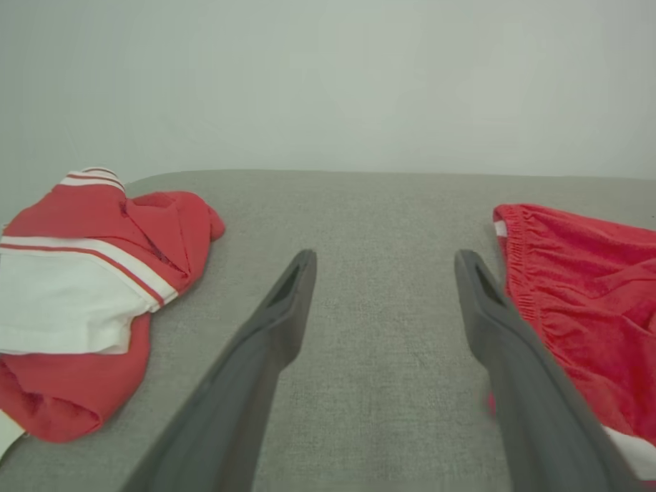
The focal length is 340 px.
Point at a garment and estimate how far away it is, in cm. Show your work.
Location: (103, 251)
Edge pixels: (16, 420), (130, 199)
Span in pixels = sqrt((130 - 16)^2 + (420 - 199)^2) = 249 px
Real span: about 16.8 cm
Distance = focal length * real span / span in pixels = 340 * 16.8 / 249 = 22.9 cm
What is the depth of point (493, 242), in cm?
32.1
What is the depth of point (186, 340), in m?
0.230
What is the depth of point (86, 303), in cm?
21.8
